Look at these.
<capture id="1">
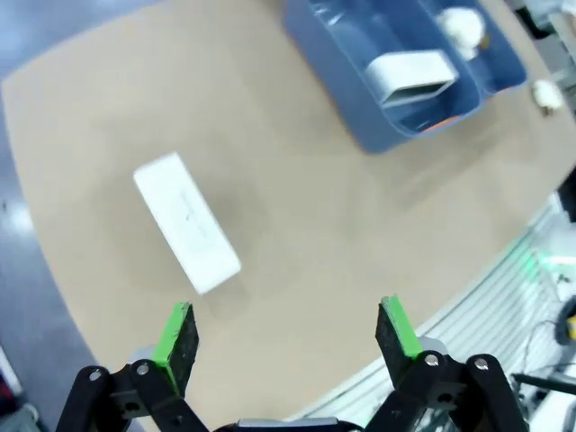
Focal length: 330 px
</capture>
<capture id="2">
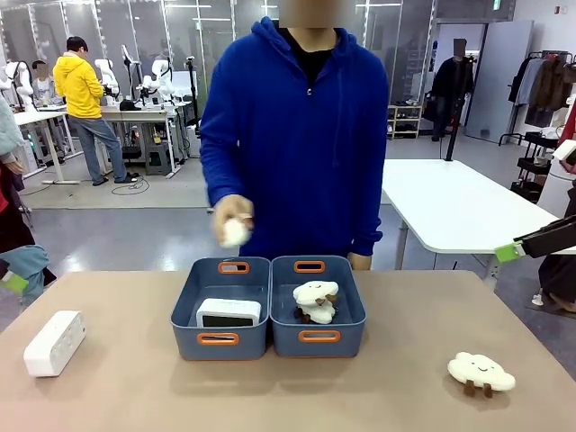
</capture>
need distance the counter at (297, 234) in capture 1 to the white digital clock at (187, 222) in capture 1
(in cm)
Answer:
Approximately 14.3 centimeters.
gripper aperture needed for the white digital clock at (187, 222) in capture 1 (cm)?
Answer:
Approximately 4.8 centimeters.
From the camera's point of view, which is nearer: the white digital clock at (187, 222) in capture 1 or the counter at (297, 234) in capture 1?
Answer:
The white digital clock.
